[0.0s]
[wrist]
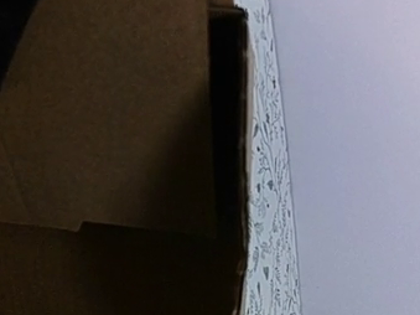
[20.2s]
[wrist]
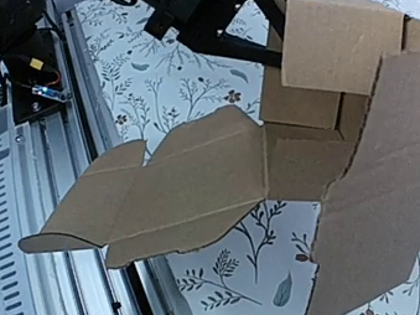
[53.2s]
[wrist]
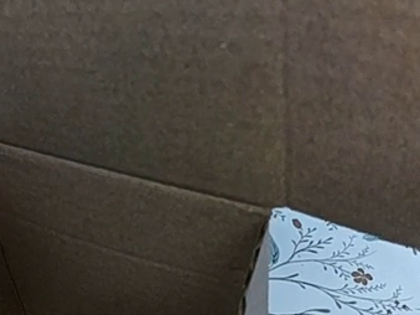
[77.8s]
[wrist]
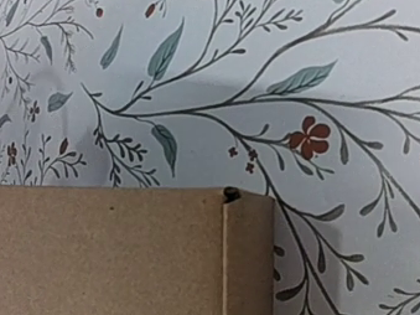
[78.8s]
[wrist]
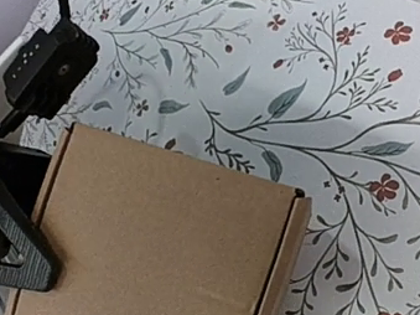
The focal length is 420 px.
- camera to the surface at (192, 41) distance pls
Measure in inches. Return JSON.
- {"value_in": 13.4}
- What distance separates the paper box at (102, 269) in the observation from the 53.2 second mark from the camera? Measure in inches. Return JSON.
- {"value_in": 4.9}
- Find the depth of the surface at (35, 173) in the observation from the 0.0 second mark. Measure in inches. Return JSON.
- {"value_in": 3.4}
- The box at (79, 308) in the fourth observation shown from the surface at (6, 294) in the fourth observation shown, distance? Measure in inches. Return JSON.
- {"value_in": 1.0}
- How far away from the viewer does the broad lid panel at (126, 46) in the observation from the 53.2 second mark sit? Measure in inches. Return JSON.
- {"value_in": 2.9}
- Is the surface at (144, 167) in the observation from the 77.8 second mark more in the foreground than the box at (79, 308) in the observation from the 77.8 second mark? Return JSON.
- {"value": false}
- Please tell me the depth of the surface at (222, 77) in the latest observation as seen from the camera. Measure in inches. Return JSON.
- {"value_in": 12.1}
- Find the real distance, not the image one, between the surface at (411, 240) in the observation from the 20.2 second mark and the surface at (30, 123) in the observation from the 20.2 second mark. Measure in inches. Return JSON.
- {"value_in": 18.1}
